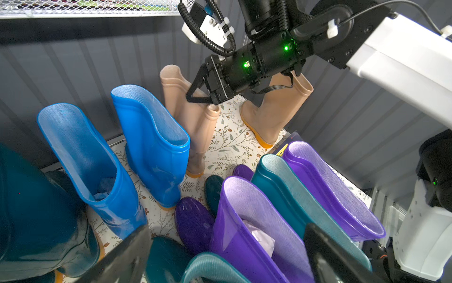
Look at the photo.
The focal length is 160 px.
**Along the direction of approach, how far does the bright blue rain boot seen at 121,202 lie ahead of the tips? Tell me briefly.**
About 8.4 centimetres.

**I need to line up with the bright blue rain boot seen at 121,202. How far sideways? Tell me briefly.**
13.2 centimetres to the left or so.

